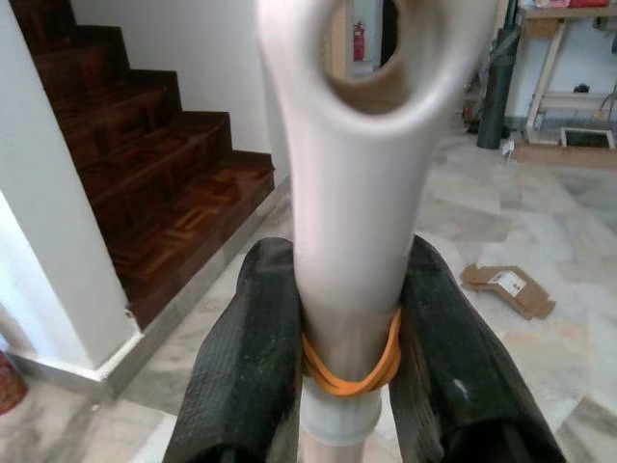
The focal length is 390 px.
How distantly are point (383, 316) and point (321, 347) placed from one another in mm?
13

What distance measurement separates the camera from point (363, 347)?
0.073 meters

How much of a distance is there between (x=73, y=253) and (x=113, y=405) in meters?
0.391

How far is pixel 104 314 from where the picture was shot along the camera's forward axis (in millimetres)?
886

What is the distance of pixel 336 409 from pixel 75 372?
103.3 cm

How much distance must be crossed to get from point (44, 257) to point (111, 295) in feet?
0.616

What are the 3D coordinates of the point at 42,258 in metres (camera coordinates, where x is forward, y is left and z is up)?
(0.741, 0.510, -0.056)

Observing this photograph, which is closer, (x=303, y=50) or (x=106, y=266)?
(x=303, y=50)

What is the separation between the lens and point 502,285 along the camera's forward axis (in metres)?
1.184

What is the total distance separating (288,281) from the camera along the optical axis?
7.1 centimetres

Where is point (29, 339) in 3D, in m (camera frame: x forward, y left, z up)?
(0.914, 0.661, -0.255)

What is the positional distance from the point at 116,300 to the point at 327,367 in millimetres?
964

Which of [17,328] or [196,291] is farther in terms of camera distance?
[196,291]

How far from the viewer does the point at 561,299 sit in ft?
3.838

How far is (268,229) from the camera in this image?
5.086 ft

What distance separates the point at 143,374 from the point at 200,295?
289 mm

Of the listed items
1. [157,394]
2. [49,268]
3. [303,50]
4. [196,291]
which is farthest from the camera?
[196,291]

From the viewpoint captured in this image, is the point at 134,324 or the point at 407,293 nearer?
the point at 407,293

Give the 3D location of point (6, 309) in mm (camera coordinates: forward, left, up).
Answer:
(872, 681, -177)

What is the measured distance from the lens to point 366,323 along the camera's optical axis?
71 mm

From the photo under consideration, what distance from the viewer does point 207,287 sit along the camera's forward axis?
49.41 inches

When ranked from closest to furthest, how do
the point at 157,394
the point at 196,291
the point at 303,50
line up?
the point at 303,50 → the point at 157,394 → the point at 196,291

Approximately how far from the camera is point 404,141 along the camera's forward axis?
0.259 ft
